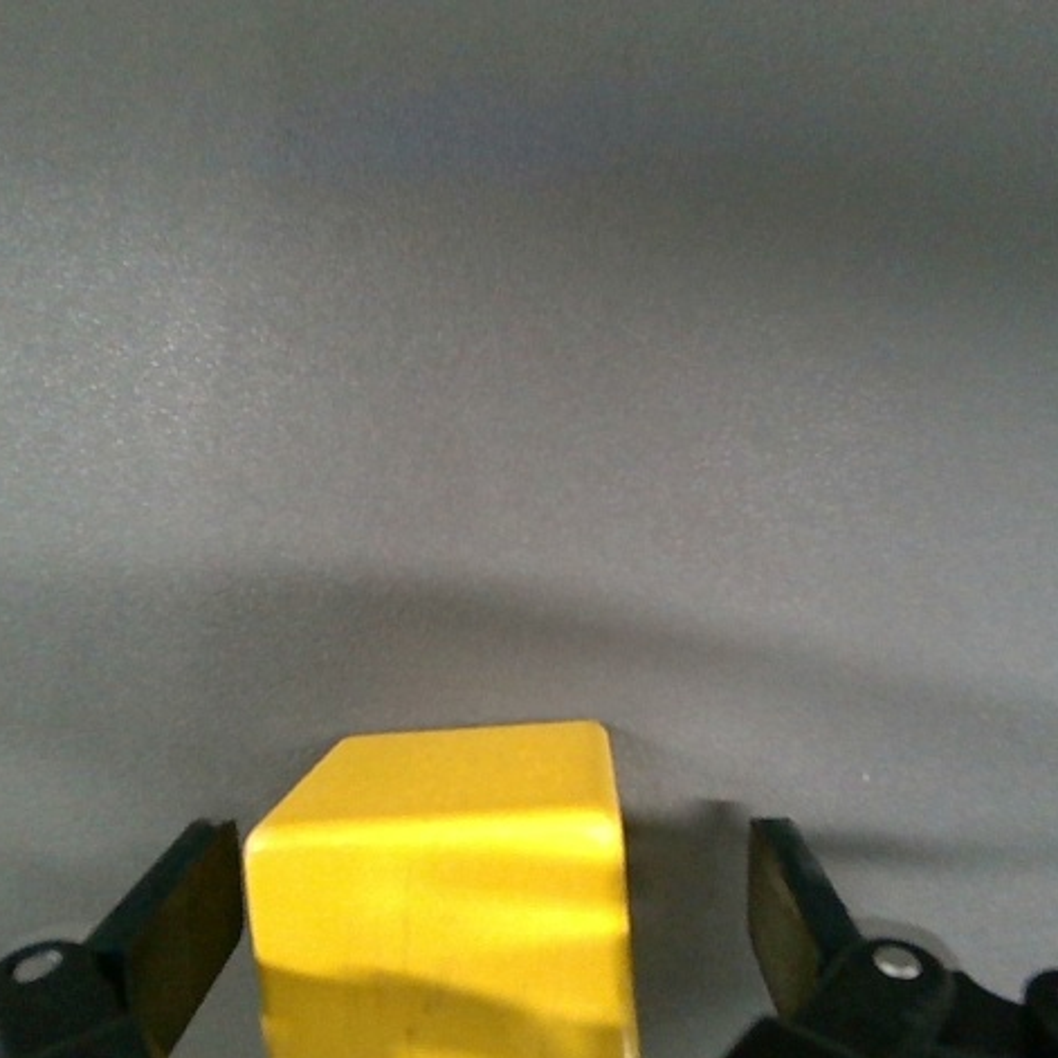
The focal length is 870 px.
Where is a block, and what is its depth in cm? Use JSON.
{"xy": [441, 899], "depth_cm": 11.1}
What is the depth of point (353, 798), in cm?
12.3
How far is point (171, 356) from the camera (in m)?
0.16
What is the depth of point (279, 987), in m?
0.11
